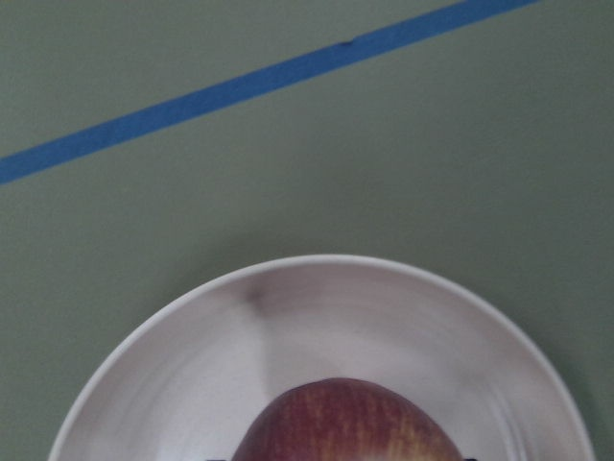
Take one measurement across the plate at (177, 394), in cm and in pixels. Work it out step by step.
True size ≈ 15.3 cm
Edges: (108, 358), (544, 358)
Size in the image = 544 − 108 = 436 px
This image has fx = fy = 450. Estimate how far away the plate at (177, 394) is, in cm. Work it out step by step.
Distance = focal length × true size / size in the image = 450 × 15.3 / 436 = 15.8 cm
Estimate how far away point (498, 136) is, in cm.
18.5
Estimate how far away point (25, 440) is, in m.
0.177
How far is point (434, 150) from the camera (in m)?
0.184
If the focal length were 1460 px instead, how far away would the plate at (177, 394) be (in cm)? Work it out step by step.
Distance = focal length × true size / size in the image = 1460 × 15.3 / 436 = 51.2 cm
